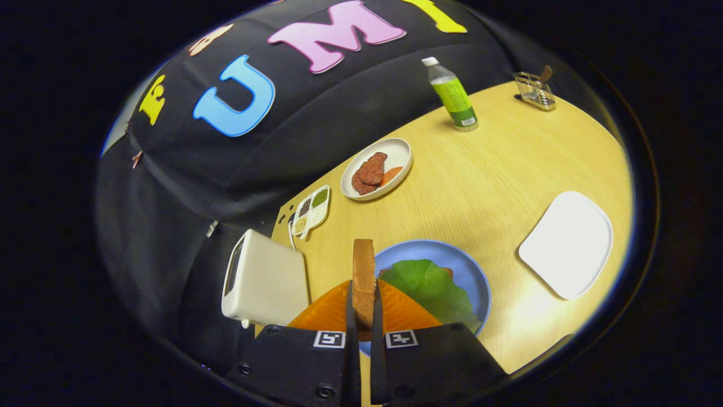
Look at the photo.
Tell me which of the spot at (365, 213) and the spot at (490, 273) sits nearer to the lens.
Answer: the spot at (490, 273)
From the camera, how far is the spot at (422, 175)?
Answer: about 36.0cm
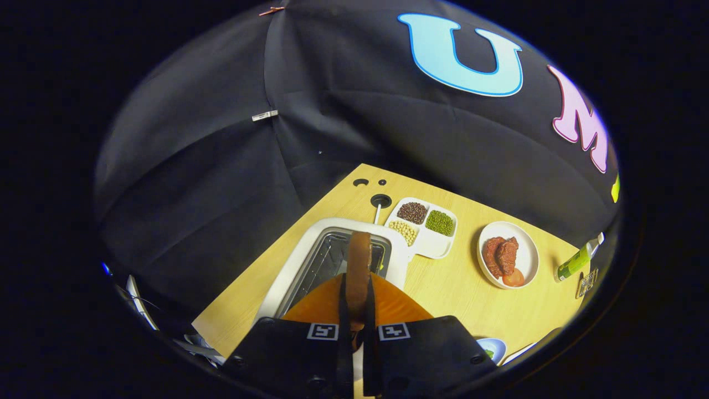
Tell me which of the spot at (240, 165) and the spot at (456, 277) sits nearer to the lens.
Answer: the spot at (456, 277)
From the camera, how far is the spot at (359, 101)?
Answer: about 47.7cm
